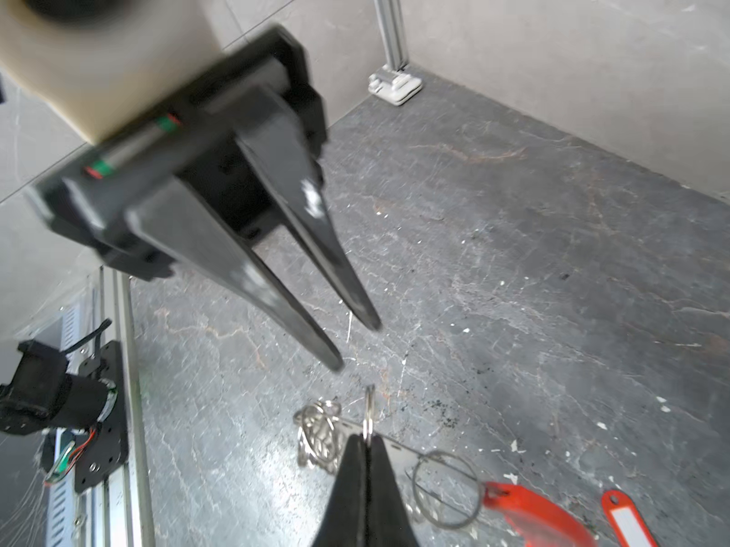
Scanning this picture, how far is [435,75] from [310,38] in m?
0.255

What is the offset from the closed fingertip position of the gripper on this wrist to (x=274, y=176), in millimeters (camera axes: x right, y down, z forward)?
(-31, -82, 13)

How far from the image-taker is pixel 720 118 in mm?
306

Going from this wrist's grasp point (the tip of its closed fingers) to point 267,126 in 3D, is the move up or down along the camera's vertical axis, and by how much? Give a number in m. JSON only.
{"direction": "up", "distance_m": 0.099}

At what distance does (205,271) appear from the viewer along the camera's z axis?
10.0cm

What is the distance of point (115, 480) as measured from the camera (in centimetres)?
39.1

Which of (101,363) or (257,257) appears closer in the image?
(257,257)

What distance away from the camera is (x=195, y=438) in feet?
1.270

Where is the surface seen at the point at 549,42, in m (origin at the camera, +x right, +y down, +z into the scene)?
(0.245, -0.288, 0.407)

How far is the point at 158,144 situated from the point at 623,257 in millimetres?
416

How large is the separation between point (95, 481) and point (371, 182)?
541 millimetres

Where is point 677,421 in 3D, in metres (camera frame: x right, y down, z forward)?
(0.261, 0.116, 0.254)

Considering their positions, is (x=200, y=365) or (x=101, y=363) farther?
(x=101, y=363)

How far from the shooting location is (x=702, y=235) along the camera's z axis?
315 millimetres

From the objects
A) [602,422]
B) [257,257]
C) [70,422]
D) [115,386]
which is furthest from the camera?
[115,386]

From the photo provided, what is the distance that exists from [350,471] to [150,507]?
438 mm

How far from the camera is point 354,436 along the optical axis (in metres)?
0.089

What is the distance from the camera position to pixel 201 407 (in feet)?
1.331

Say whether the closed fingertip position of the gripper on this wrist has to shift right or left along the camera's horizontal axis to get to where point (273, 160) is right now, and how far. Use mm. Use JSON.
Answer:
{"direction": "left", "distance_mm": 32}

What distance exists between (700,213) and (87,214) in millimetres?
505

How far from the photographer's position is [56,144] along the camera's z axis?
0.519 metres

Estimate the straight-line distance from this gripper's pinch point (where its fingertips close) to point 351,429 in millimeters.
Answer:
250

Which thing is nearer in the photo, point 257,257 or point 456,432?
point 257,257

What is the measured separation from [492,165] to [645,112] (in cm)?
17.0

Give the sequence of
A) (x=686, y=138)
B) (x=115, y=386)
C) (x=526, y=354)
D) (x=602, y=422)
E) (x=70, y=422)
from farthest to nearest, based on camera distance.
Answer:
(x=115, y=386), (x=70, y=422), (x=686, y=138), (x=526, y=354), (x=602, y=422)

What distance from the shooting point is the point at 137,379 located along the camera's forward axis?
46.6 centimetres

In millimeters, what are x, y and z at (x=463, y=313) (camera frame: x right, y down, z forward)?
(114, 44, 355)
